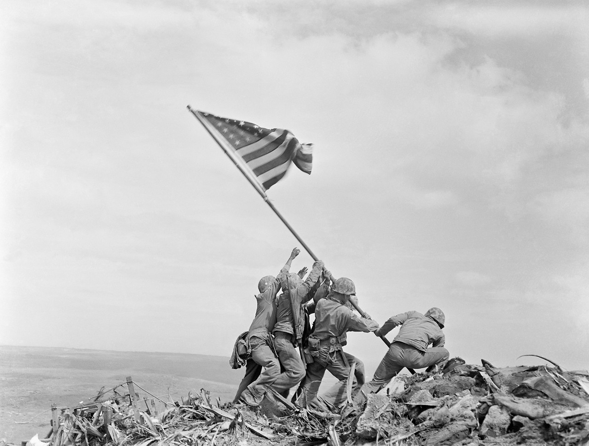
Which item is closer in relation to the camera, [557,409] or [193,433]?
[557,409]

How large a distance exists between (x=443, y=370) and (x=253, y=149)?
5.72m

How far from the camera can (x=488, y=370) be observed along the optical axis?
10.2 meters

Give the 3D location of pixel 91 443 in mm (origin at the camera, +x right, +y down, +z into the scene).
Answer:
(-3390, 3698, 10977)

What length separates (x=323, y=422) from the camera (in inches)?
402

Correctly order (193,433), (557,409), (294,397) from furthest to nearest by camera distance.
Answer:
(294,397) → (193,433) → (557,409)

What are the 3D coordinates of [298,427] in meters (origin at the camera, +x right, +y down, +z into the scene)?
(0.06, 3.24, 10.38)

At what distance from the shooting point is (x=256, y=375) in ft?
41.9

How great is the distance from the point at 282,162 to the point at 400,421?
239 inches

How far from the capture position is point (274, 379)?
12055 millimetres

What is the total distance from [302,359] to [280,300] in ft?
3.93

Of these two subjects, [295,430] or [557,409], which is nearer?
[557,409]

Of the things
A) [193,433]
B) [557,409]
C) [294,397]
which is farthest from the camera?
[294,397]

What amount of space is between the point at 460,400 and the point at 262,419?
3679 mm

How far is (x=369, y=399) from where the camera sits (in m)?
9.80

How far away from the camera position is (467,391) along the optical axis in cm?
976

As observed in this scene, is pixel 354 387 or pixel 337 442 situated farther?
pixel 354 387

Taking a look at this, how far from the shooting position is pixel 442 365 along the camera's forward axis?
37.7 feet

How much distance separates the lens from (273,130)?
13445 mm

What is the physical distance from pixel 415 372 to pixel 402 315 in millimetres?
1046

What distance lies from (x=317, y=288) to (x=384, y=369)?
2.03 metres

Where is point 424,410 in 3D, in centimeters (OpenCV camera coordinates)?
(184, 265, 926)

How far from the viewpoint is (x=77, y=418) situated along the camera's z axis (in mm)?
11172
